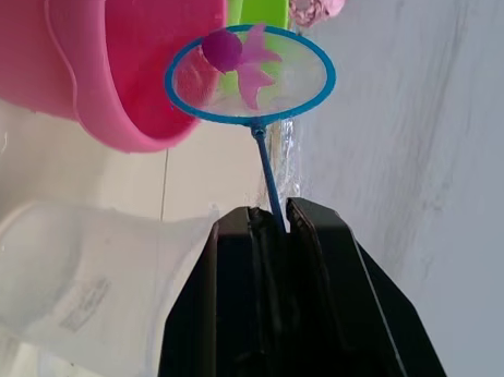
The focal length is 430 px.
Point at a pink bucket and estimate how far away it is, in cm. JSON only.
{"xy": [70, 23], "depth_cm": 14.0}
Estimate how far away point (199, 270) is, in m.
0.07
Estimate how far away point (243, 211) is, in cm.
8.4
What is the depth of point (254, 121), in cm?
16.6
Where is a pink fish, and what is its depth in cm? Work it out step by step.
Location: (225, 51)
Edge pixels: (225, 30), (272, 83)
Apparent span = √((272 - 225)² + (83 - 30)²) = 71 px
True span ≈ 3.2 cm
Depth = focal length × true span / apparent span = 430 × 3.2 / 71 = 19.4 cm
